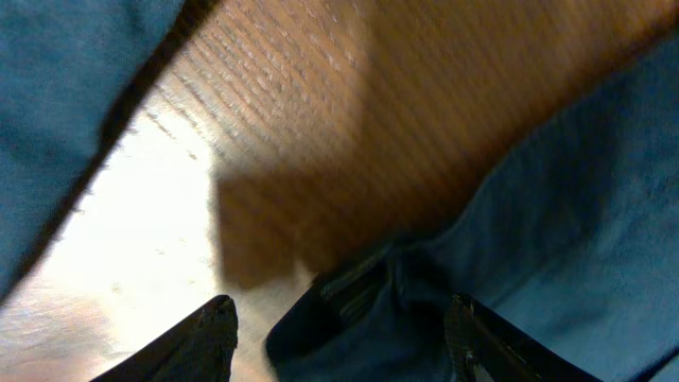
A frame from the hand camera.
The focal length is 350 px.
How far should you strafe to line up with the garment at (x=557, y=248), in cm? 6.7cm right
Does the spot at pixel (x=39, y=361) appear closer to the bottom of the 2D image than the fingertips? Yes
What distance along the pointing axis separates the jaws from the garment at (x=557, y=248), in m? Approximately 0.016m
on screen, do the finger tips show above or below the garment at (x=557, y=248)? Below
